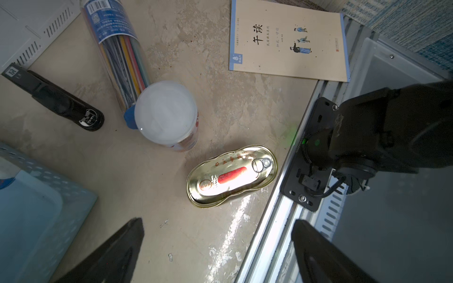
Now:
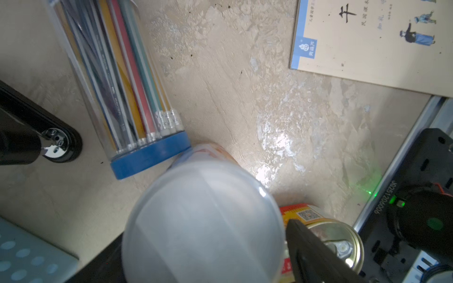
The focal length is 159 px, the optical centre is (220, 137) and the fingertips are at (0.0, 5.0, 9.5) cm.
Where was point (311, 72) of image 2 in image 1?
[242, 71]
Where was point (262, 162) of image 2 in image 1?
[218, 125]
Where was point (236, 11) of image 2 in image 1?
[195, 43]
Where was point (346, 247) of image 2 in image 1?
[268, 162]
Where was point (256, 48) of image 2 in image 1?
[208, 60]
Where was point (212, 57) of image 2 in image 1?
[183, 67]
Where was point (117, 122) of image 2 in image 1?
[127, 95]
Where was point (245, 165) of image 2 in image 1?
[207, 127]
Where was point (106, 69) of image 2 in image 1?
[123, 69]
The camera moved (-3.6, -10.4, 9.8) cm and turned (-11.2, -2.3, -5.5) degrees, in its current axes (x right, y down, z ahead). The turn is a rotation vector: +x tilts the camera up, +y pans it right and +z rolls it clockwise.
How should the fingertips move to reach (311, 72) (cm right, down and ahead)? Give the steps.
Same point in image 1: (242, 71)
Lens distortion: small
Corrected for the turn = (242, 71) rotated by (11.2, 2.3, 5.5) degrees = (260, 33)
Shift in x = 260 − 311 = -51 px
Pixels from centre = 260 − 220 = 40 px
Depth = (focal length × move right − pixels from centre × move ahead) / shift = (159 × (-3.6) − 40 × 9.8) / (-51) = (-572.4 − 392) / (-51) = -964.4 / (-51) = 18.9 cm
Right of the camera ≈ 10.9 cm
Down from the camera ≈ -7.3 cm
From the fingertips = (right, down, depth) − fingertips = (10.9, -7.3, 18.9) − (0.0, 5.0, 9.5) = (10.9, -12.3, 9.4) cm
Is that point where the fingertips would close? no
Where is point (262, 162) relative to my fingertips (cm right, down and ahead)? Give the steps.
Same point in image 1: (218, 125)
Lens distortion: small
Corrected for the turn = (218, 125) rotated by (11.2, 2.3, 5.5) degrees = (227, 93)
Shift in y = 93 − 162 = -69 px
Pixels from centre = 93 − 137 = -44 px
Depth = (focal length × move down − pixels from centre × move ahead) / shift = (159 × (-10.4) − (-44) × 9.8) / (-69) = (-1653.6 − (-431.2)) / (-69) = -1222.4 / (-69) = 17.7 cm
Right of the camera ≈ 4.6 cm
Down from the camera ≈ 2.6 cm
From the fingertips = (right, down, depth) − fingertips = (4.6, 2.6, 17.7) − (0.0, 5.0, 9.5) = (4.6, -2.4, 8.2) cm
Is that point where the fingertips would close? no
